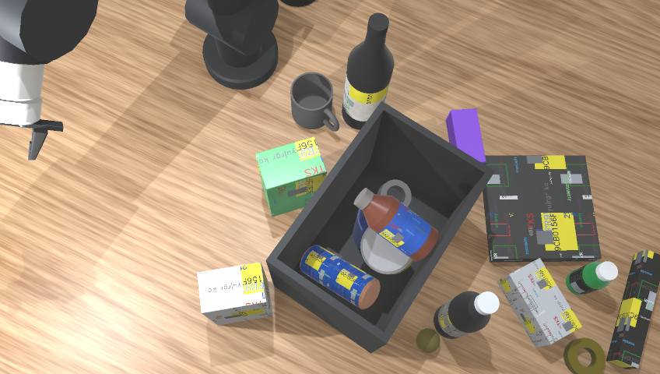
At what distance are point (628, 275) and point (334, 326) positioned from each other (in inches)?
20.95

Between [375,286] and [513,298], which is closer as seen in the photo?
[375,286]

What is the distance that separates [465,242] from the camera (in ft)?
3.59

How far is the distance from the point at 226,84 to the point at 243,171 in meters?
0.17

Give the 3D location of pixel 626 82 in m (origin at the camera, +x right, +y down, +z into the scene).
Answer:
(0.588, -0.207, 1.210)

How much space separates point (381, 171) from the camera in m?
1.13

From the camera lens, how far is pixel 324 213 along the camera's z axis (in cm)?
100.8

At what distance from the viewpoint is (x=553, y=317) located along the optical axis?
98.7 cm

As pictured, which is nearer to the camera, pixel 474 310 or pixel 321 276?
pixel 474 310

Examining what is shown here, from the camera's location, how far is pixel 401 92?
3.891ft

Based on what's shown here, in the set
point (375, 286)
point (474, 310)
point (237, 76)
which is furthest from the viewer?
point (237, 76)

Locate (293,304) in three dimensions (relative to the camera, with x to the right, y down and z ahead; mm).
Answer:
(-62, 201, 1050)

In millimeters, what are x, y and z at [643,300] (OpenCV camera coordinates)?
(528, 191, 1029)

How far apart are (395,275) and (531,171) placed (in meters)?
0.31

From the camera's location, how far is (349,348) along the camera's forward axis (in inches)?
40.56

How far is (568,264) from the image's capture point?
3.572ft

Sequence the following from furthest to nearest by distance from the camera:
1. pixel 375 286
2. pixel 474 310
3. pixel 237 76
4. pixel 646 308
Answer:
pixel 237 76
pixel 646 308
pixel 375 286
pixel 474 310

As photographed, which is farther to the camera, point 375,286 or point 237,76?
point 237,76

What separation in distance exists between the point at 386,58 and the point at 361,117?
0.544ft

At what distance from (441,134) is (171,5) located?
597mm

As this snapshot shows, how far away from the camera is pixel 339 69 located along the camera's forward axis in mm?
1197

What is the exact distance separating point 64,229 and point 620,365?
0.98 m

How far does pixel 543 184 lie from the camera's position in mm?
1106
